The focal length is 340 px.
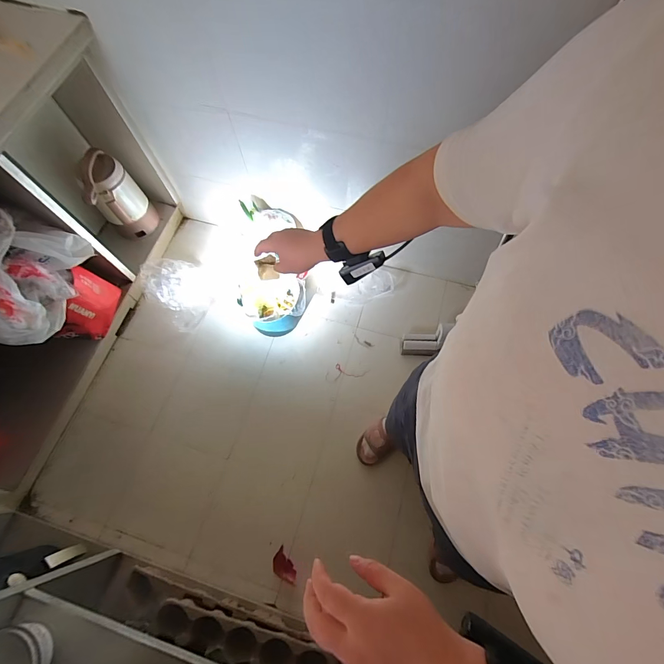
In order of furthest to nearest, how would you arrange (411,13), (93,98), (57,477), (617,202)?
1. (57,477)
2. (93,98)
3. (411,13)
4. (617,202)

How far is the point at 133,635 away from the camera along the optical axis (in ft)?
2.19

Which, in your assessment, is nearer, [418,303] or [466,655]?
[466,655]

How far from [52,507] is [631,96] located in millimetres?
1561

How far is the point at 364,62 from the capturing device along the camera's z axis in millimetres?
864

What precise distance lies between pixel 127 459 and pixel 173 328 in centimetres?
48.2

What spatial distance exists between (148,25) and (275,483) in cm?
133.5

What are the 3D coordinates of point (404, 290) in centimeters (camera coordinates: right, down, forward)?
(29.7, -16.9, 139.7)

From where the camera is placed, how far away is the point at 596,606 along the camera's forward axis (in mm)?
169

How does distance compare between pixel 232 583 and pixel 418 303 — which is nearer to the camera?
pixel 232 583

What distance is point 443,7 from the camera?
649 mm

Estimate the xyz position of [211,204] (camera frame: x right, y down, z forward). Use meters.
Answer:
(-0.497, -0.526, 1.420)

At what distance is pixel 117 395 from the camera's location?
4.049 ft

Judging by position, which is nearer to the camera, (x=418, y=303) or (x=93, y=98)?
(x=93, y=98)

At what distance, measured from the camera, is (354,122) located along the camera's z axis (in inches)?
42.01

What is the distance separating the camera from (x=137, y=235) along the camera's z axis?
1.36 meters

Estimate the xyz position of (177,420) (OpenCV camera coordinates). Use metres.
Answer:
(-0.542, 0.310, 1.206)

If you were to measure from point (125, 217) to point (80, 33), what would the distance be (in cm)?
53.0

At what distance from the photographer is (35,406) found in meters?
1.16

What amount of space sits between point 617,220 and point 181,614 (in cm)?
105.7

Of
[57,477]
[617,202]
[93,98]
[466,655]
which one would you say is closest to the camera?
[617,202]

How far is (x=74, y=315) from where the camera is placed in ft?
3.49

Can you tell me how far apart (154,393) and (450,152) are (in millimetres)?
1240
